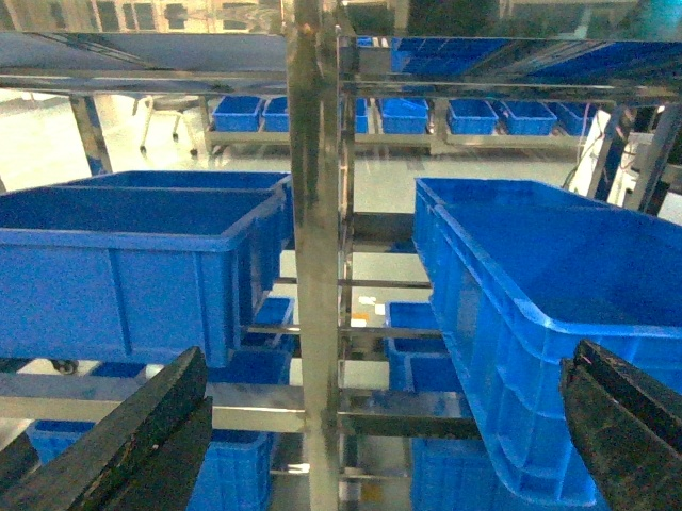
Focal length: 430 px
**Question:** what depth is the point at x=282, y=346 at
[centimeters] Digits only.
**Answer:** 108.1

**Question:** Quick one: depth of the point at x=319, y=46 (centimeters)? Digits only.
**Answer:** 29.5

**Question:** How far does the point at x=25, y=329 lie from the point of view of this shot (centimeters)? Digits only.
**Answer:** 53.0

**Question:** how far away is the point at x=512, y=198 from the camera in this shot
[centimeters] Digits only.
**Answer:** 115.0

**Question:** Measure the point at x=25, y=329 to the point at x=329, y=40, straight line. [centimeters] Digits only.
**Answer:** 51.0

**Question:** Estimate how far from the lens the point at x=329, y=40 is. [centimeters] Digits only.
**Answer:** 29.4

